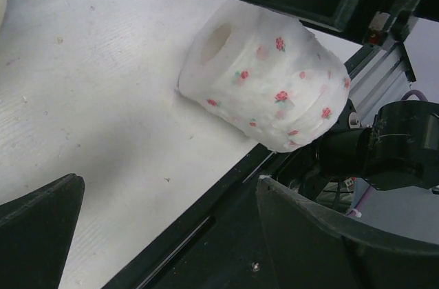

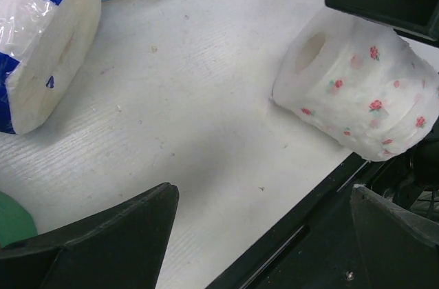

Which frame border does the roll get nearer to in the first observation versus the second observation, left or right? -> left
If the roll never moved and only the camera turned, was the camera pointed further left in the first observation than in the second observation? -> no
